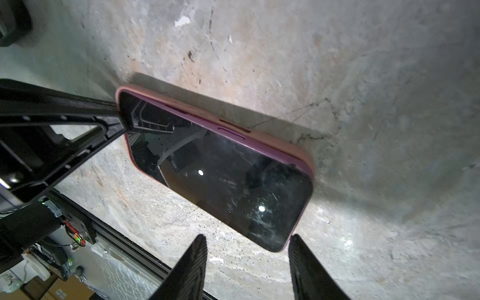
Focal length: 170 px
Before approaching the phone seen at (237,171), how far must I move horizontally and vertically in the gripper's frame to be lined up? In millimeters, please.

Move the gripper 4 mm to the left and 29 mm up.

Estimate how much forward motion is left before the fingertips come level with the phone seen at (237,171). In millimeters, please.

Close to 25 mm.

